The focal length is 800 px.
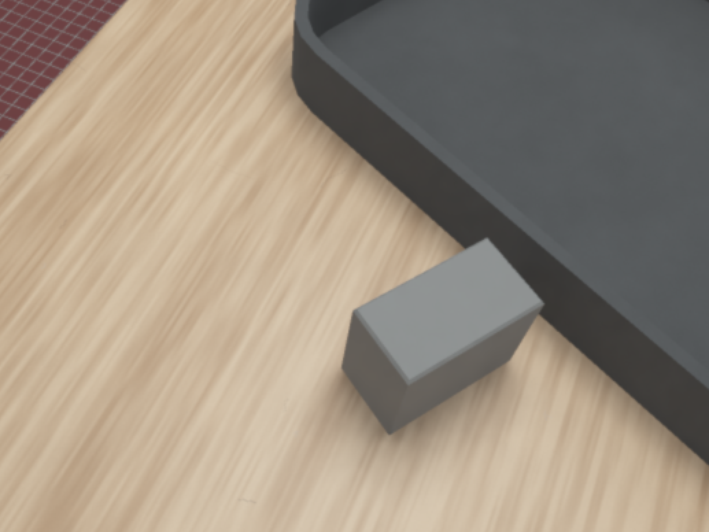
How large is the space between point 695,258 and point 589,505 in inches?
4.15

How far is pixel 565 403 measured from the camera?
25.9 cm

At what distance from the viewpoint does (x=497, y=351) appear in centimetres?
24.4

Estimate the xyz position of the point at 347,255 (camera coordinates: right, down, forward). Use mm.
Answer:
(-2, -4, 281)

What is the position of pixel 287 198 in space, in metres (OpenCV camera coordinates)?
(-0.024, -0.025, 0.292)

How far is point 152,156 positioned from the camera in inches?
11.66

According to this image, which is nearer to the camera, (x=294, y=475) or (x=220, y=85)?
(x=294, y=475)

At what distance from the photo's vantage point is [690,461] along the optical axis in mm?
252

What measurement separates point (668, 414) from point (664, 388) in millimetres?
11

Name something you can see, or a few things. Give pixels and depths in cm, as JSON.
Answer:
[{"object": "tray", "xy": [601, 158], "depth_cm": 31.4}, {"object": "block", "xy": [438, 333], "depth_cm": 22.3}]

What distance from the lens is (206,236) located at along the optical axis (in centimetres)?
28.0

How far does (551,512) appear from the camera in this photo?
239 millimetres

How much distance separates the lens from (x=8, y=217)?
0.905ft

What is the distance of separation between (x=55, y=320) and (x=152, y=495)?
0.220ft

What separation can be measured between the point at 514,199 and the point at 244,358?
117 mm

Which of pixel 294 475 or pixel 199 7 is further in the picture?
pixel 199 7

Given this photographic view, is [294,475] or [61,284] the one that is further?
[61,284]

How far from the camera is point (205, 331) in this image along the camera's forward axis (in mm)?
260
